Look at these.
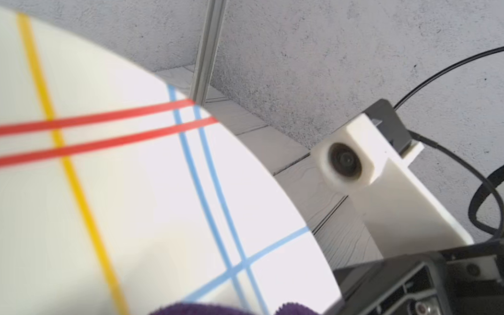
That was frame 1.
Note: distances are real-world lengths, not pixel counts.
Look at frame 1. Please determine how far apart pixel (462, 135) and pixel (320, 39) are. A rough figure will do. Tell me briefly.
Looks like 0.31 m.
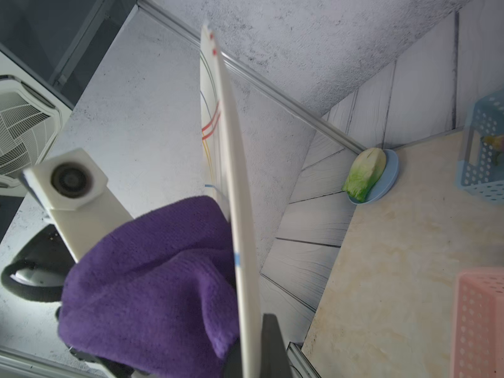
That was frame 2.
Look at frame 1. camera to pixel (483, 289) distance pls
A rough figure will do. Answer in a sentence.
I'd say 0.14 m.
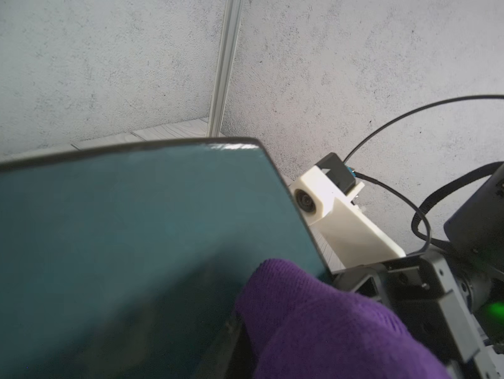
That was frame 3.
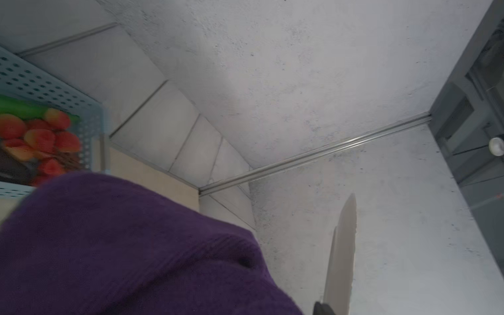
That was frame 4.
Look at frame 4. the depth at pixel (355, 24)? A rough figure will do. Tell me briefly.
Maybe 0.46 m.
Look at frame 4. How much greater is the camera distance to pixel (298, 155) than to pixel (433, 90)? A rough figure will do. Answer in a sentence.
Depth difference is 0.22 m.
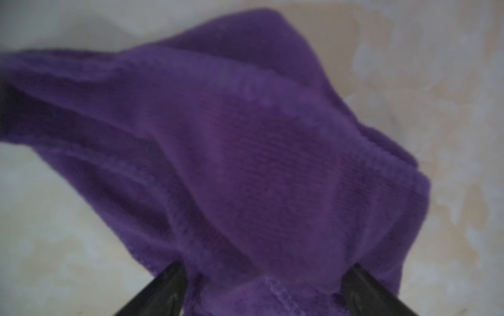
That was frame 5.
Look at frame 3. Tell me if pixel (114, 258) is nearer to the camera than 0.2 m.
yep
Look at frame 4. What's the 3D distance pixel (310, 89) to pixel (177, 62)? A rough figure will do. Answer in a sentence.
My estimate is 0.32 m.
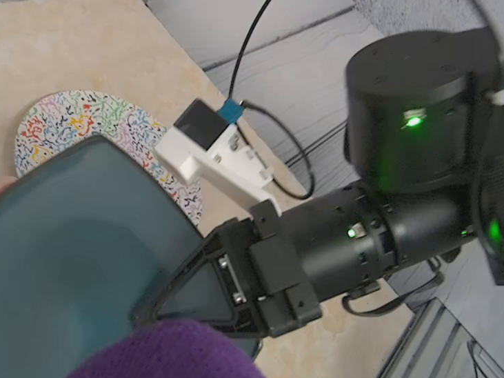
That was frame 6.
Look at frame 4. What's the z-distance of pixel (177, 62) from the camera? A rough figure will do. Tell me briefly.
Looks like 0.48 m.
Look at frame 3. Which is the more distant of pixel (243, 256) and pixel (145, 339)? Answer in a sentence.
My answer is pixel (243, 256).
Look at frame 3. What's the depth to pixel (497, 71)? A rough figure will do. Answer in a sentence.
It's roughly 0.35 m from the lens.
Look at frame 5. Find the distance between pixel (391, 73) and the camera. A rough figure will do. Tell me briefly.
Approximately 0.07 m.
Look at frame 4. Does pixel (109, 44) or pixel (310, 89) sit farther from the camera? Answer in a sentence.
I think pixel (310, 89).
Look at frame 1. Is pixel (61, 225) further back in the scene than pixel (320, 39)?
nope
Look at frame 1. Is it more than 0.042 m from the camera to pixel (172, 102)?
yep
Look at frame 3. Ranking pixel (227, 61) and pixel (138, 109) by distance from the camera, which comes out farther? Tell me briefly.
Pixel (227, 61), by depth.
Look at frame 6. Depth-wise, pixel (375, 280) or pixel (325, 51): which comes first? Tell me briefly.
Pixel (375, 280), by the look of it.
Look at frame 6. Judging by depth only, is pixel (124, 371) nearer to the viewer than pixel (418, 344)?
yep
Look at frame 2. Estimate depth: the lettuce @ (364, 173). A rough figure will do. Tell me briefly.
Roughly 0.70 m from the viewpoint.
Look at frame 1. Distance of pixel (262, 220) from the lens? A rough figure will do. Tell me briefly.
0.11 m or so.
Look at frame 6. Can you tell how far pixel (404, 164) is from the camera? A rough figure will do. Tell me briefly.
Approximately 0.27 m.
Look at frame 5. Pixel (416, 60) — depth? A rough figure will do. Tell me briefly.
0.07 m, roughly.
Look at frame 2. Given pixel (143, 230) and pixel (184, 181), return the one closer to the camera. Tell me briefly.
Looks like pixel (143, 230).
